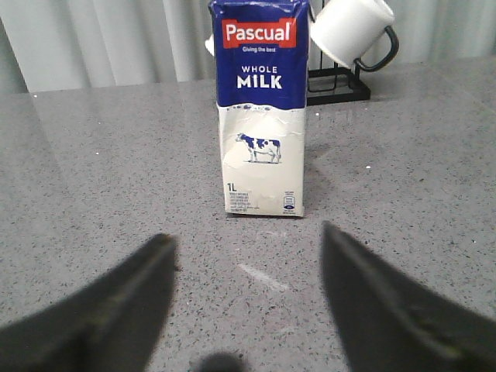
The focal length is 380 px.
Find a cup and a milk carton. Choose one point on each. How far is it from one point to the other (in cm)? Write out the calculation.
Cup: pixel (346, 27), depth: about 50.5 cm
Milk carton: pixel (260, 36), depth: about 28.1 cm
Gap in the image plane: about 15.0 cm
Depth gap = 50.5 - 28.1 = 22.4 cm
Total distance = sqrt(gap in the image plane^2 + depth gap^2) = sqrt(15.0^2 + 22.4^2) = 27.0 cm
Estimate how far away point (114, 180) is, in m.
0.45
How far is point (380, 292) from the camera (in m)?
0.08
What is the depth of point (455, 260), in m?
0.30
